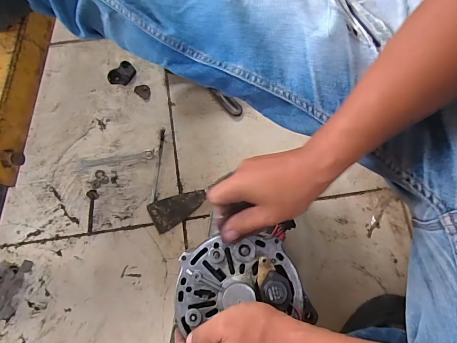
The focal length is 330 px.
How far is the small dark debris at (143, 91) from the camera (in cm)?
66.1
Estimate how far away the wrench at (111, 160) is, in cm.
61.9
